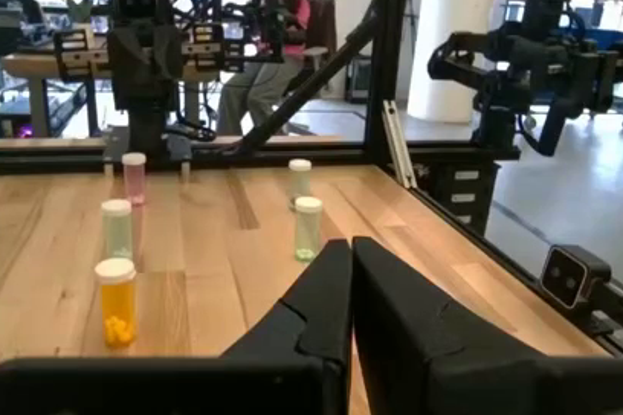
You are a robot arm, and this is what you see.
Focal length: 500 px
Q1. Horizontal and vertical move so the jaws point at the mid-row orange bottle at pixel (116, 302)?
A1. Move 14.4 cm left and 15.2 cm down to align with the mid-row orange bottle at pixel (116, 302).

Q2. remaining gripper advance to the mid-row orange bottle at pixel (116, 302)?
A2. 20.4 cm more.

